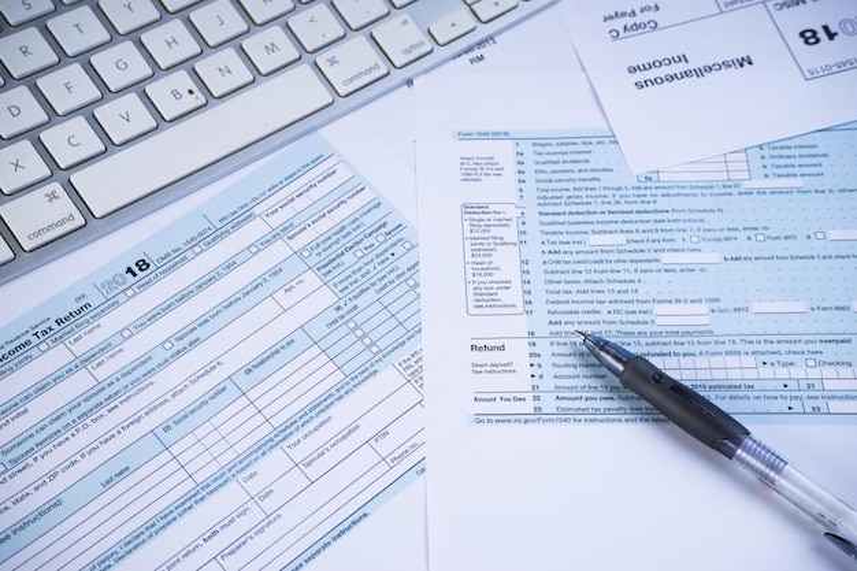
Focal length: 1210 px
The white keyboard key @ 195,148 is at a depth of 0.402m.
The range from the camera to the spot at pixel 842,185 is 0.410m.
In camera coordinates, the spot at pixel 251,129 has a depth of 0.408m.
Along the camera's viewing axis, the spot at pixel 700,473 is 0.368m out.
From the lens, the spot at pixel 92,433 is about 0.366m away.
